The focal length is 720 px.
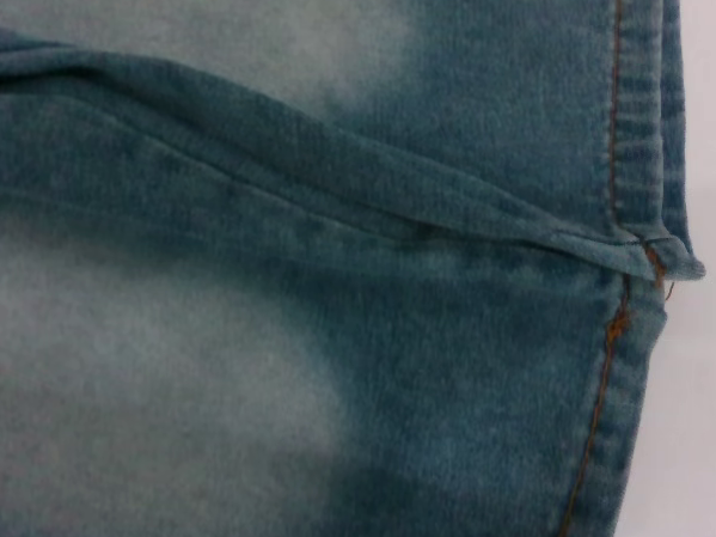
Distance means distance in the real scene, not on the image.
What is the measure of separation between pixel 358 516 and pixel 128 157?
121 millimetres

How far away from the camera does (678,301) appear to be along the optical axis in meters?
0.24

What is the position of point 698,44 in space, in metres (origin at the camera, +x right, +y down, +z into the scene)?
(0.125, -0.082, 0.268)

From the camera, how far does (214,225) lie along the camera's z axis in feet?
0.67

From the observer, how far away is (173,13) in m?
0.25

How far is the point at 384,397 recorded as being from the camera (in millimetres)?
222

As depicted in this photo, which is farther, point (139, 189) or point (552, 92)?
point (552, 92)

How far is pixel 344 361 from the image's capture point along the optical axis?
0.22 m

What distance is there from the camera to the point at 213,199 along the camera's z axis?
0.20 m

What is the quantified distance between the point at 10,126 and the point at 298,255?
8.6 cm

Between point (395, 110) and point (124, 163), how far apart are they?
0.308 ft

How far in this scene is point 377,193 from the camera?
8.37 inches

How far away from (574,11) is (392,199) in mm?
113

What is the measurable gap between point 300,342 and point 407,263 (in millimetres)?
42

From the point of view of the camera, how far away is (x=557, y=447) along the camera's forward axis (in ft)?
0.72

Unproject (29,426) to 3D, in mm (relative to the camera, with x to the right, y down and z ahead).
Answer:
(-95, 46, 211)

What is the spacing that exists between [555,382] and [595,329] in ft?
0.07

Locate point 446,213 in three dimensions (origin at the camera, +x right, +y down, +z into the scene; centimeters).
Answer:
(2.6, -1.6, 20.9)

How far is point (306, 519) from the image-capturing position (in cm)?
21.0

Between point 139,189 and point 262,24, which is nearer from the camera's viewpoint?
point 139,189
